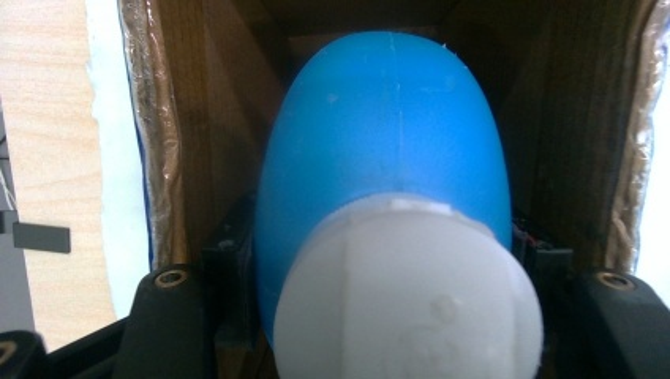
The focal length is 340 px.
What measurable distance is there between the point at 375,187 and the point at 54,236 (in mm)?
310

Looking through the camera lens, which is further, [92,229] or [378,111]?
[92,229]

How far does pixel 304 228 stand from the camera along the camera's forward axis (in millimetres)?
72

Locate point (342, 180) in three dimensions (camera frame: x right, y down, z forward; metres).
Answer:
(0.001, -0.002, 0.070)

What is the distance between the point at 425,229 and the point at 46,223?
322 millimetres

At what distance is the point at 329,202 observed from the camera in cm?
7.0

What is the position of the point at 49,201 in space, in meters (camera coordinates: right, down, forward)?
(-0.222, 0.009, 0.265)

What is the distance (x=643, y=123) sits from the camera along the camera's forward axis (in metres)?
0.069

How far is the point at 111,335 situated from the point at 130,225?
225 mm

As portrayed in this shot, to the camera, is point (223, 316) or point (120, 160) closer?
point (223, 316)

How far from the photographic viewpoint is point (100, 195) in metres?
0.262

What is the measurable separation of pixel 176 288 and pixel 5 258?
1.052ft

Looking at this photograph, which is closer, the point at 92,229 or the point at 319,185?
the point at 319,185

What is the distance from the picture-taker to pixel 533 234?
82 millimetres

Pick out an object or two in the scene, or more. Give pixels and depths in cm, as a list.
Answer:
- white cap [406,297]: 5.4 cm
- blue bottle [387,149]: 7.1 cm

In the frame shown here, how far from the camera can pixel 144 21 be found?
0.228ft

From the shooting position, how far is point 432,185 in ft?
0.236

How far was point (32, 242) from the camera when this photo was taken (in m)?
0.273
